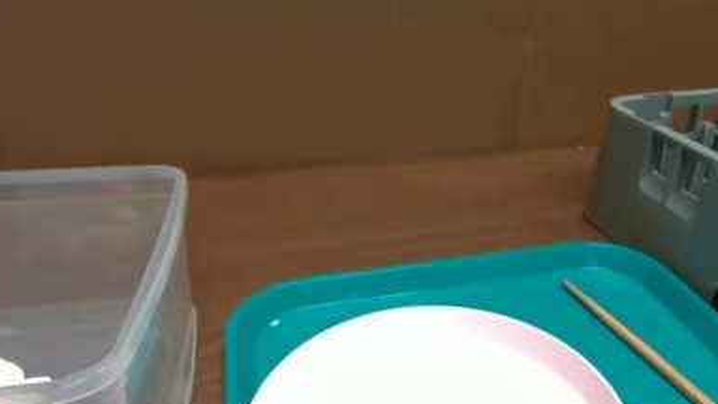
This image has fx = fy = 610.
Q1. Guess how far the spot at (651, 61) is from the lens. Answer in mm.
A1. 639

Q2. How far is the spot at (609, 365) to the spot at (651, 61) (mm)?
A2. 421

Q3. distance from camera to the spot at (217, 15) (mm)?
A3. 558

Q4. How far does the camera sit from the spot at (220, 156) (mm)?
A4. 613

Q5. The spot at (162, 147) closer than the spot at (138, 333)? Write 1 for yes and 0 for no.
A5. 0

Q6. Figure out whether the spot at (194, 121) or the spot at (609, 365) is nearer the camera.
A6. spot at (609, 365)

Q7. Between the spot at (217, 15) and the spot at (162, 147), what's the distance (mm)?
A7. 133

